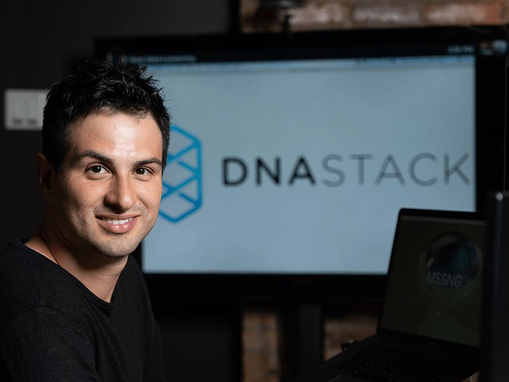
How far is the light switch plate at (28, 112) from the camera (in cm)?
224.2
